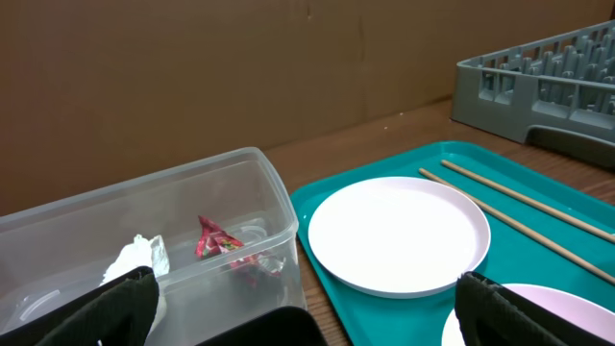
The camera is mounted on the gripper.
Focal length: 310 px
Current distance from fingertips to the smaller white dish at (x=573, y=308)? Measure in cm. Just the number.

20.8

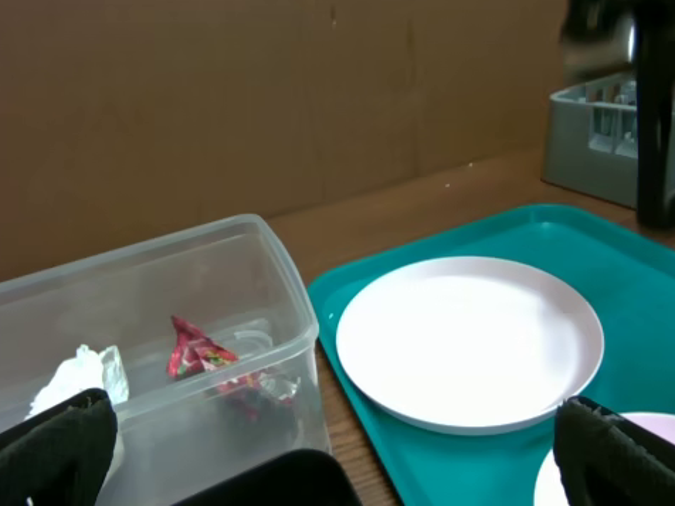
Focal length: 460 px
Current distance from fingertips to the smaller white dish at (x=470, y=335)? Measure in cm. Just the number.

27.6

